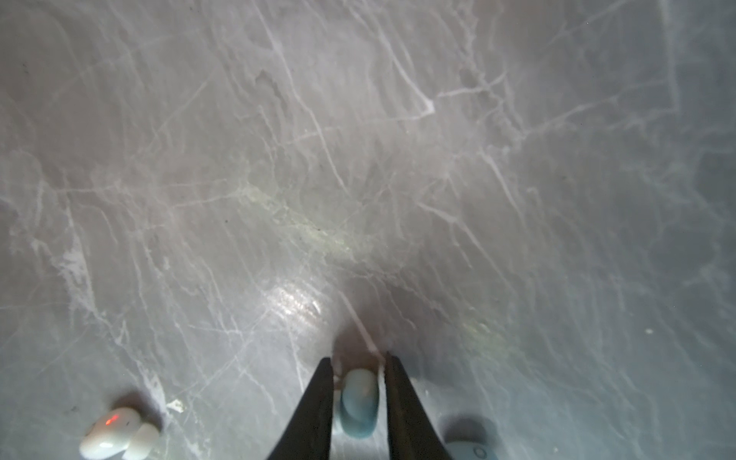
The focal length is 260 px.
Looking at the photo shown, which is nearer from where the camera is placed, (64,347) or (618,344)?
(618,344)

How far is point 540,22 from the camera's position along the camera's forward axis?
7.4 cm

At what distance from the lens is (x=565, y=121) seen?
0.256 ft

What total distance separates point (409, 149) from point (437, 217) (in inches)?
0.91

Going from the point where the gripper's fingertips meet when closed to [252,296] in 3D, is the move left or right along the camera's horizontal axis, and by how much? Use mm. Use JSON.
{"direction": "left", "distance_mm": 42}

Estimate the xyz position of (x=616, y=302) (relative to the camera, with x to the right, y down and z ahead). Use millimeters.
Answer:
(85, 24, 85)

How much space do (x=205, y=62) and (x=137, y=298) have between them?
0.091 m

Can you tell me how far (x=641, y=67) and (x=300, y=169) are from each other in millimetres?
105

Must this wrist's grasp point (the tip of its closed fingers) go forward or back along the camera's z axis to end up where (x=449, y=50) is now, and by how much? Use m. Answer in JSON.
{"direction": "back", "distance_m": 0.017}

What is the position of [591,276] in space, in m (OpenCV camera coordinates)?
(0.076, 0.016, 0.085)

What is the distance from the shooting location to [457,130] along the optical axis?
0.268 feet

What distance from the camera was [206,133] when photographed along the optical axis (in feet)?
0.298

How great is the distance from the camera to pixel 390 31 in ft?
0.259

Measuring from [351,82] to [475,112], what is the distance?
0.040m

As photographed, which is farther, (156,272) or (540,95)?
(156,272)

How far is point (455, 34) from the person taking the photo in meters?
0.077

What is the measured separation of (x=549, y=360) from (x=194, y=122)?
14.8 cm

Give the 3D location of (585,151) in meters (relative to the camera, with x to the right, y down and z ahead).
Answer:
(0.069, -0.021, 0.079)

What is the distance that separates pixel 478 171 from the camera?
83mm

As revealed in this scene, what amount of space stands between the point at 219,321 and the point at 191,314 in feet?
0.040

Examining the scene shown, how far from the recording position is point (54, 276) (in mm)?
109

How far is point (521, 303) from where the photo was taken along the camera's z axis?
0.290ft

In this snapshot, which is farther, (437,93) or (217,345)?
(217,345)

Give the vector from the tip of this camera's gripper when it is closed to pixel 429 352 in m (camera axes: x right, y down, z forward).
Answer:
(0.025, -0.006, 0.000)

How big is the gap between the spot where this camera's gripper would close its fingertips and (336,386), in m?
0.014
